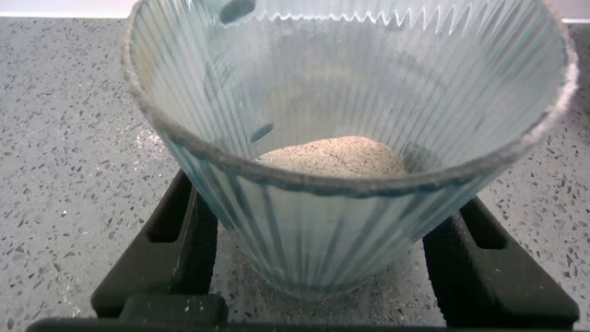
**Question:** Tell me the distance from the viewpoint to the spot at (516,238).
**Answer:** 6 inches

**Question:** How much more distant than the spot at (443,303) is the cup at (346,161)?
**Answer:** 3 inches

**Question:** How much is the distance from the spot at (229,109) to the cup at (346,161)?
**Answer:** 3 inches

**Question:** How far is the spot at (281,120) from me, looking through this camera?
**Answer:** 6 inches

**Question:** Work out how far the spot at (399,134) is from the camera's viewpoint.
**Answer:** 5 inches

